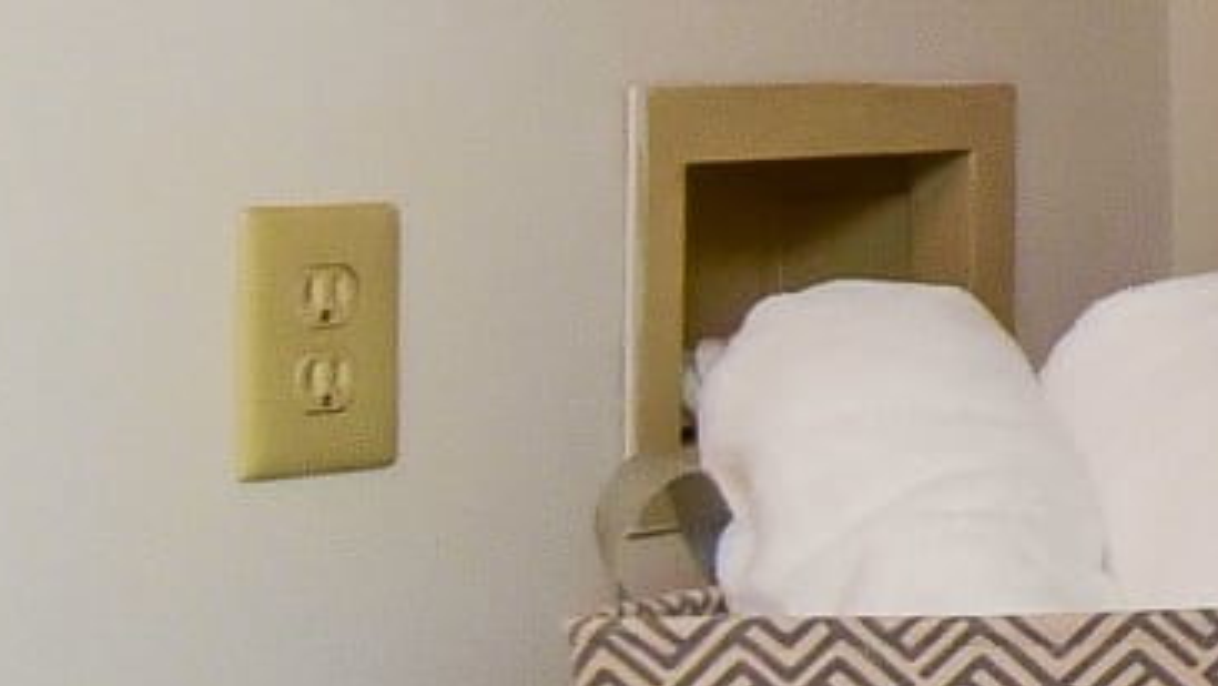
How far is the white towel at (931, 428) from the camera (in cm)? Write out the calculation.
Endpoints: (700, 462), (1083, 462)
Real size: about 16.2 cm
Size in the image = 1083 - 700 = 383 px
Focal length: about 6540 px
Distance from the camera = focal length * real size / size in the image = 6540 * 16.2 / 383 = 276.6 cm
